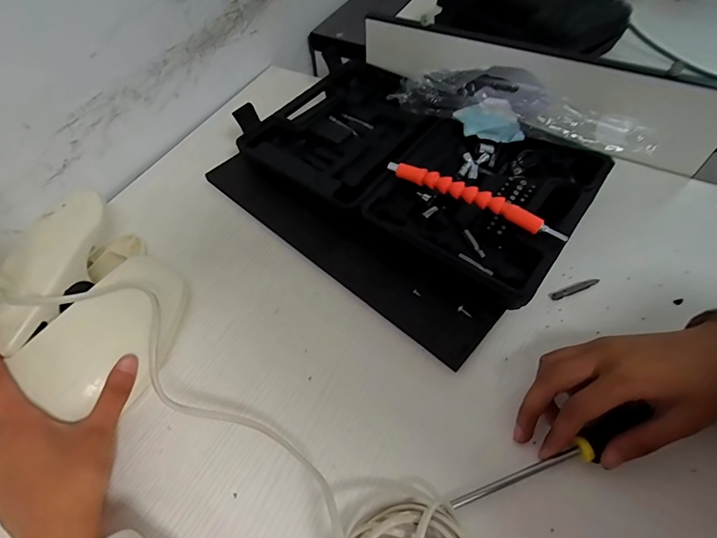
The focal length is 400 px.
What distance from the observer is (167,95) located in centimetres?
46.7

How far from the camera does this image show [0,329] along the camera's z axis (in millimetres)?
289

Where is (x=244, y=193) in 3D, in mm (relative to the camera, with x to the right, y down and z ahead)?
(-124, -81, 436)

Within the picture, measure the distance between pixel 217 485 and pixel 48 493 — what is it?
97 mm

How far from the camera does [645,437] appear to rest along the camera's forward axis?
25.6 cm

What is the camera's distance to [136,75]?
428mm

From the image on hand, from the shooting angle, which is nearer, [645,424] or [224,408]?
[645,424]

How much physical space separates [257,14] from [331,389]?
0.500m

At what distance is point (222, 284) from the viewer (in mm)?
379

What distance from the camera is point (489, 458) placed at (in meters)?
0.288

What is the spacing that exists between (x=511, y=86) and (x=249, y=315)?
0.350 m

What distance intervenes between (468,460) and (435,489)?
0.032 m

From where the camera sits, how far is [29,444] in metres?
0.252

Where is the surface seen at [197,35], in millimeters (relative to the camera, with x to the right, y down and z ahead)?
(-188, -273, 469)

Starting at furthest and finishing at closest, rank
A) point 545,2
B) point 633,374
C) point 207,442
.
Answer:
point 545,2 > point 207,442 > point 633,374

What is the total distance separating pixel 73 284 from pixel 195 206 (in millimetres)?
148

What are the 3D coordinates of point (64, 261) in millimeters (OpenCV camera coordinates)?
(-228, -6, 311)

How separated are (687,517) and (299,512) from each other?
25.6 centimetres

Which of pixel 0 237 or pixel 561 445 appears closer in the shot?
pixel 561 445

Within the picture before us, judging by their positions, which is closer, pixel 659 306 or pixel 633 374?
pixel 633 374

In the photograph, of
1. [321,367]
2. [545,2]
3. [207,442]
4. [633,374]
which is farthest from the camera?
[545,2]

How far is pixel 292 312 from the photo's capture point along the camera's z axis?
1.173 ft

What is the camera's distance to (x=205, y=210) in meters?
0.431
